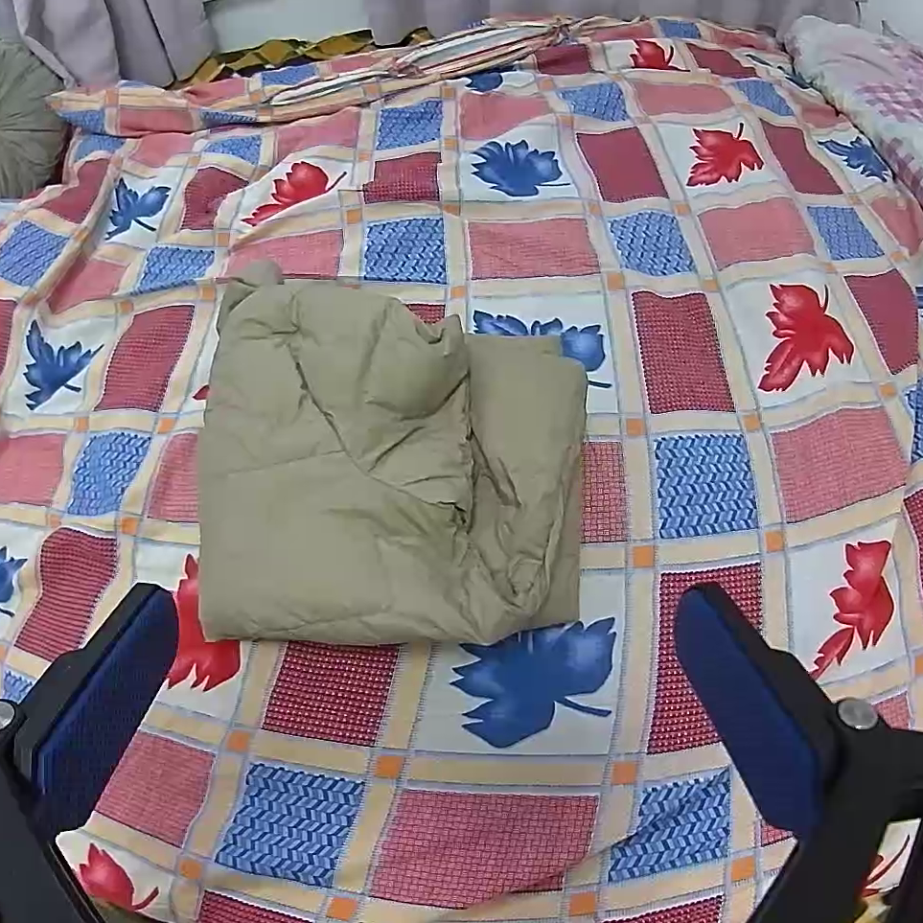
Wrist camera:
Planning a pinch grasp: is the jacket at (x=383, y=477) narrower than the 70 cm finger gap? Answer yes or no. yes
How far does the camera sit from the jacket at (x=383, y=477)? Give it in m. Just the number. 0.423
